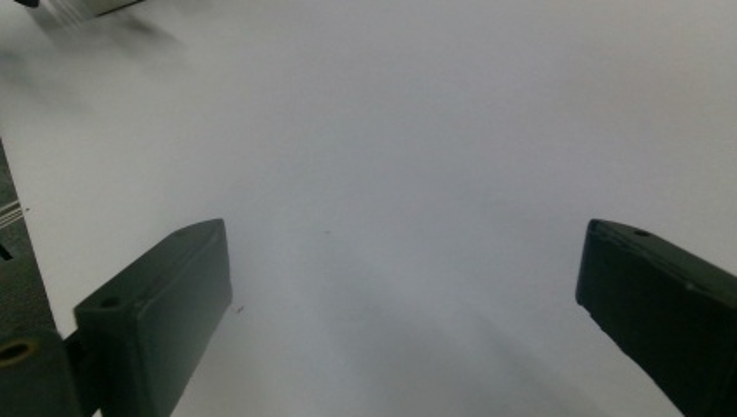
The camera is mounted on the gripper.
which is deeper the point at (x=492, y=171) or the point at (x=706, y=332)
point at (x=492, y=171)
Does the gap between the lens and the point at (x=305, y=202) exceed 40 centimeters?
Nope.
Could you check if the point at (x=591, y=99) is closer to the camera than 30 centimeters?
Yep.
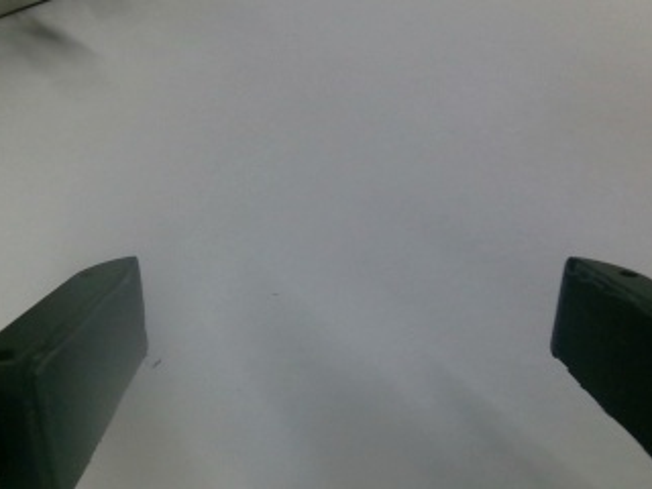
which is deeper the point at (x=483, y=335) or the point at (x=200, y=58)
point at (x=200, y=58)
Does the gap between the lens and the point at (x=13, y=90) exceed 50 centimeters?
Nope.
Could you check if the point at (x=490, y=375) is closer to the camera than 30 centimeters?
Yep.
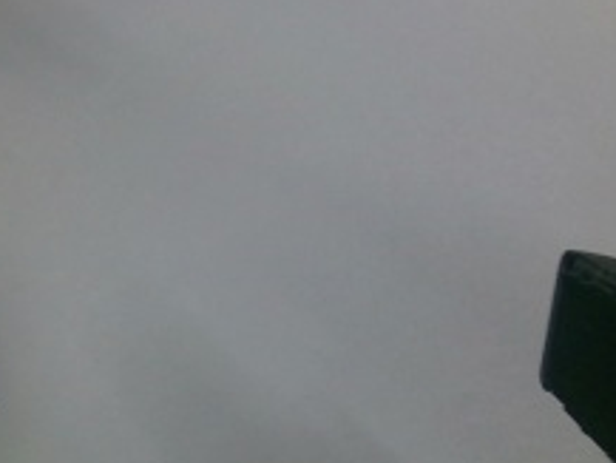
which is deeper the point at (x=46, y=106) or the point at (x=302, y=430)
point at (x=46, y=106)
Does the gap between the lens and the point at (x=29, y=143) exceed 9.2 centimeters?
Yep.
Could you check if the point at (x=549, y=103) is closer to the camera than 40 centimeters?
Yep.
